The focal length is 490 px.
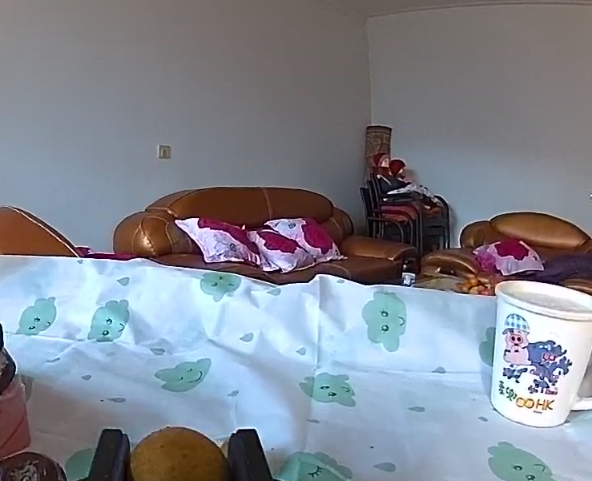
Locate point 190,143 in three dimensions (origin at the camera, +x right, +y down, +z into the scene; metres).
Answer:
(-0.705, -0.683, 3.311)

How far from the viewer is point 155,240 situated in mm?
2706

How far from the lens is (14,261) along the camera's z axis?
1.816 feet

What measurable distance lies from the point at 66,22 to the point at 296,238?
200.1 centimetres

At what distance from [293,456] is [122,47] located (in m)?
3.11

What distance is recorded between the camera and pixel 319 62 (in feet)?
14.30

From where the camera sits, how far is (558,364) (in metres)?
0.33

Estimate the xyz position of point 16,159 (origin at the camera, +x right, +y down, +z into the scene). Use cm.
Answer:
(-149.9, -49.9, 237.4)

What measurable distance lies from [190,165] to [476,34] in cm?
305.7

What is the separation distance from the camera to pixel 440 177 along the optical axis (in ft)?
15.06

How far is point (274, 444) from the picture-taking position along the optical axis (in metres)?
0.29

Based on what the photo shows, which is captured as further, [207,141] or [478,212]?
[478,212]

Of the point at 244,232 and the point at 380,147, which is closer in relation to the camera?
the point at 244,232

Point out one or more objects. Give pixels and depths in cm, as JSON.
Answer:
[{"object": "greenish-brown round fruit", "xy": [181, 480], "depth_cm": 9.3}]

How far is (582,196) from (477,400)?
13.529 ft

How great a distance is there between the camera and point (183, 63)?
3.23 meters

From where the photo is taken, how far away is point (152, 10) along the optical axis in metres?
3.00

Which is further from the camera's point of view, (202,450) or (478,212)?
(478,212)
